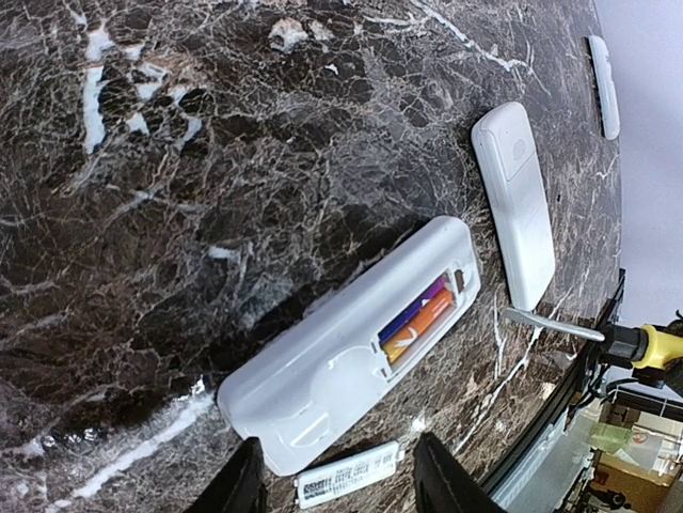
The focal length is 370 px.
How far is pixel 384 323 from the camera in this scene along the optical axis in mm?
133

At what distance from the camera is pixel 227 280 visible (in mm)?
117

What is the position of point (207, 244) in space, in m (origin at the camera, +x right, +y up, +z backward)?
(-0.039, 0.004, -0.111)

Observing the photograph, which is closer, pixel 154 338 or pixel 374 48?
pixel 154 338

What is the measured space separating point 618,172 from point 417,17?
20.61 inches

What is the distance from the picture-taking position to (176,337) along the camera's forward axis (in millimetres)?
108

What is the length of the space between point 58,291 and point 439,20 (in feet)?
0.68

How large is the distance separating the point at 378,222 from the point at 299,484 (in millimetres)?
121

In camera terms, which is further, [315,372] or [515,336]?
[515,336]

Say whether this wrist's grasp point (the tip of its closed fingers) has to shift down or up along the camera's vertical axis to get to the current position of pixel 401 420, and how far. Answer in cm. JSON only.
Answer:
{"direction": "down", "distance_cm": 3.3}

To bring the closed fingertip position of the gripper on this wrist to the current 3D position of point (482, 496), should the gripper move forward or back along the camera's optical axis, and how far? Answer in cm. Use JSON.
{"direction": "back", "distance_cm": 3.3}

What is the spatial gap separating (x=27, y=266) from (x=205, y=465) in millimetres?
93

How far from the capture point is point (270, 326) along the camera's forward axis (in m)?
0.13

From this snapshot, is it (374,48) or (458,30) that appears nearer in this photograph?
(374,48)

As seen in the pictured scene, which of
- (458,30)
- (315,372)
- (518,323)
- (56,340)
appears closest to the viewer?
(56,340)

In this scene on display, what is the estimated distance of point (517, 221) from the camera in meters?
0.19

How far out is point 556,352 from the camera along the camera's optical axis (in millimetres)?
327

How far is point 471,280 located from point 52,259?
165mm

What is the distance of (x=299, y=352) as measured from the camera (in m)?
0.12

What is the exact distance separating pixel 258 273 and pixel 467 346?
14.6 centimetres

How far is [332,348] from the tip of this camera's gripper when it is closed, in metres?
0.04

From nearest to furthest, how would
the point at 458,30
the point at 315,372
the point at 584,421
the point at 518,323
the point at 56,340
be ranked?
the point at 56,340 → the point at 315,372 → the point at 458,30 → the point at 518,323 → the point at 584,421

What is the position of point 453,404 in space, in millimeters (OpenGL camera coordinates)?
(76, -92, -209)

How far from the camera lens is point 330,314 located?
0.412 ft

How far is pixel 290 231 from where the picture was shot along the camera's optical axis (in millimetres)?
128

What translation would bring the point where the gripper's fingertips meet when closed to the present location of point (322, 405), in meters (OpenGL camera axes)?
(-0.006, 0.003, -0.027)

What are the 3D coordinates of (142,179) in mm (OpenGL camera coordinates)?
(-56, 23, -96)
